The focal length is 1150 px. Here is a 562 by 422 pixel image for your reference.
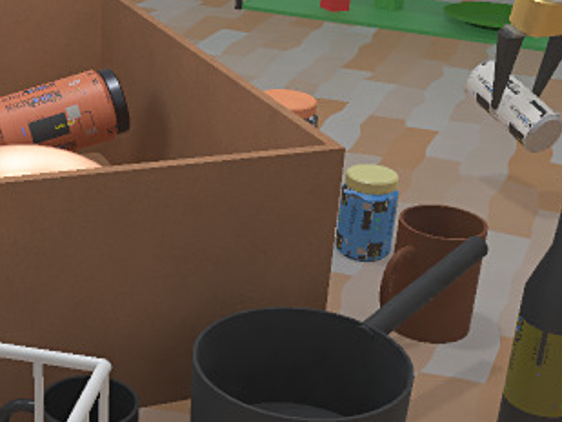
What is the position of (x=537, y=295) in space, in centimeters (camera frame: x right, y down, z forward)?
(19.9, 6.6, 91.5)

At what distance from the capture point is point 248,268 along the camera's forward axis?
0.961m

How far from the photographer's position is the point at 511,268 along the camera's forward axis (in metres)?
1.296

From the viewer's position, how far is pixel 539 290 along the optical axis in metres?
0.915

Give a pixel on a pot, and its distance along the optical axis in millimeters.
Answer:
[308, 382], 982 millimeters

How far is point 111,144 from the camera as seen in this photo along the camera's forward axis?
146.3 centimetres

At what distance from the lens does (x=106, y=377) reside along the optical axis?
0.735 metres

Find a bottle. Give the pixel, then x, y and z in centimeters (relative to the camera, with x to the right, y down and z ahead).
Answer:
[555,330], at (21.3, 9.3, 91.2)

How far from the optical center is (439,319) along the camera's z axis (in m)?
1.110

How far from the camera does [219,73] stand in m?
1.142

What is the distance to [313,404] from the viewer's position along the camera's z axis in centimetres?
98.8

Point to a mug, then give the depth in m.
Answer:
(419, 257), 1.092 m
